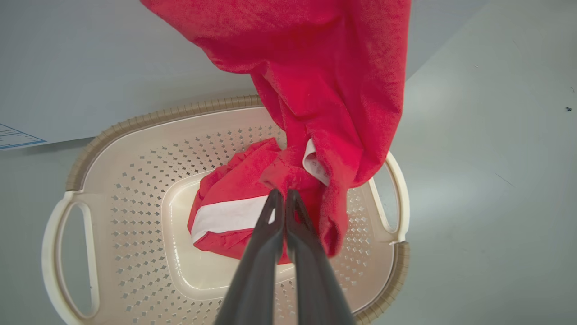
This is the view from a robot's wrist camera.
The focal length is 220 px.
> From this vantage point, how far off is the point at [142, 178], in m?
0.256
> Which is nearest the camera out of the point at [172, 196] and the point at [139, 21]?
point at [139, 21]
> What's the range from the camera to the point at [240, 143], in m?
0.285
> What's the camera's distance to the point at [94, 242], in m?
0.190
> How far would I have to move to get from the point at [142, 178] to the point at [118, 215] in a straight line, in m?
0.048
